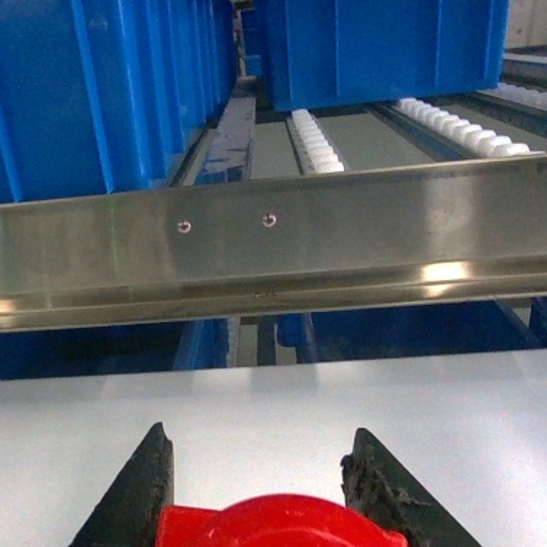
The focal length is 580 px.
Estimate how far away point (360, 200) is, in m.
0.370
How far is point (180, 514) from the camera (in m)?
0.078
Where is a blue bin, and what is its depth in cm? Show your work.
Pixel: (408, 28)
Edge pixels: (266, 38), (507, 12)
Size in the image = √((507 − 266)² + (38 − 12)²) = 242 px
True size ≈ 31.5 cm
Depth = focal length × true size / size in the image = 580 × 31.5 / 242 = 75.5 cm
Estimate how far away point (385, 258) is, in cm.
39.0
